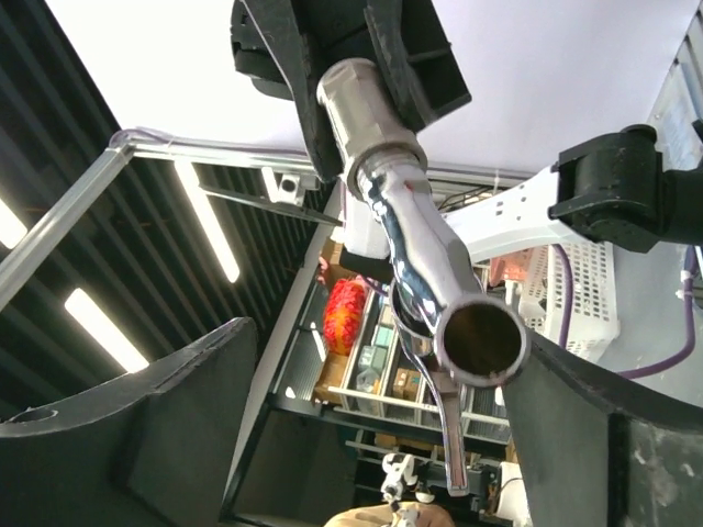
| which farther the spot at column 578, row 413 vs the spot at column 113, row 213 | the spot at column 113, row 213 |
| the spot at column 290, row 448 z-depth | 4.63 m |
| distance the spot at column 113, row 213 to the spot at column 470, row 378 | 3.01 m |
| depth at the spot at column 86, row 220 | 2.59 m |
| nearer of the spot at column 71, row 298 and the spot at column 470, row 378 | the spot at column 470, row 378 |
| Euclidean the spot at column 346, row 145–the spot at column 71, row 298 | 2.93 m |
